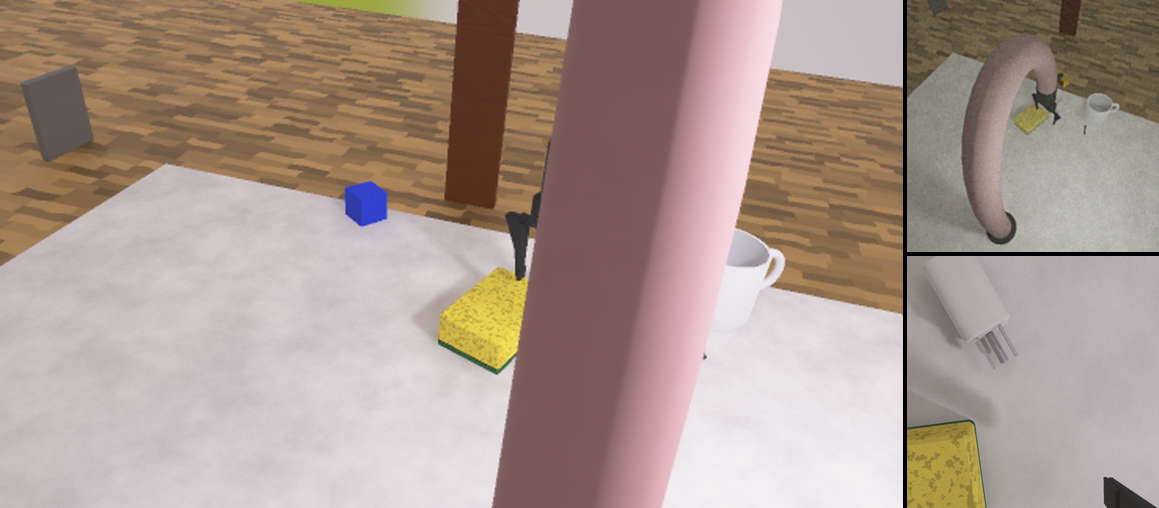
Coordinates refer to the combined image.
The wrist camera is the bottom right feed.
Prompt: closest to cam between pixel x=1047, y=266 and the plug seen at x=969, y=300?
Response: the plug seen at x=969, y=300

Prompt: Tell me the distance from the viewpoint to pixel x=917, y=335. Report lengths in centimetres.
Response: approximately 19 centimetres

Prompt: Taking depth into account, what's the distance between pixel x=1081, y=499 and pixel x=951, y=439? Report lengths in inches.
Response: approximately 4 inches

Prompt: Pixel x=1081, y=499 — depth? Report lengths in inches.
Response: approximately 8 inches

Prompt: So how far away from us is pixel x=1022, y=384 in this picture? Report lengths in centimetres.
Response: approximately 20 centimetres

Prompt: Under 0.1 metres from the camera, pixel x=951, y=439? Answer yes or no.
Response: no

